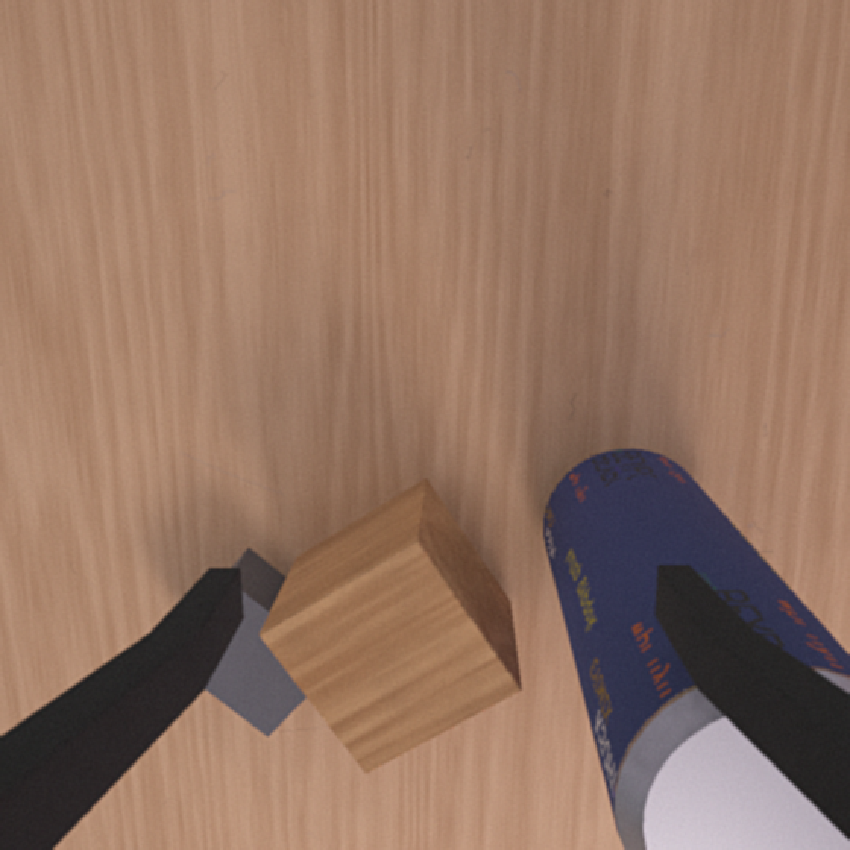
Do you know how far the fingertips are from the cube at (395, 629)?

Approx. 8.0 cm

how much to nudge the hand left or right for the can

Right 3.5 cm

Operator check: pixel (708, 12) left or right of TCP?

Right

